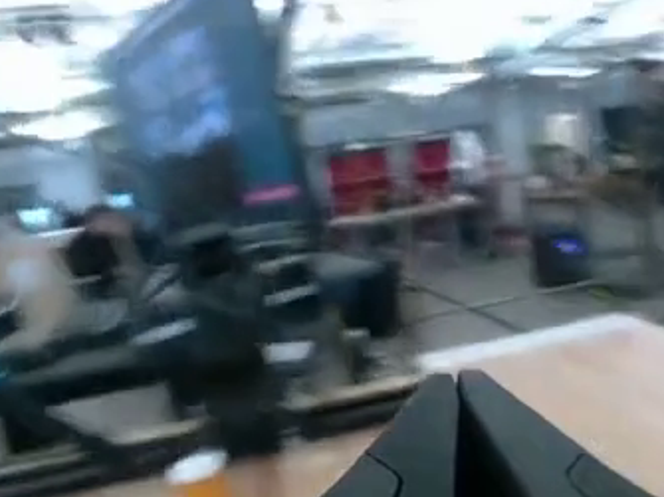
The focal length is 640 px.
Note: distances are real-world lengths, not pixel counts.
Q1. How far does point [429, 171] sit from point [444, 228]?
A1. 0.46 metres.

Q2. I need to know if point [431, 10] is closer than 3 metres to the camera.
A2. No.

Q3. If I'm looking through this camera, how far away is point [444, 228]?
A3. 4.97 metres.

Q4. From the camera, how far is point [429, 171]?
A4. 4.94 metres.

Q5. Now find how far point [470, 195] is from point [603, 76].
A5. 1.35 metres.

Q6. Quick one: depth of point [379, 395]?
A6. 0.85 metres.

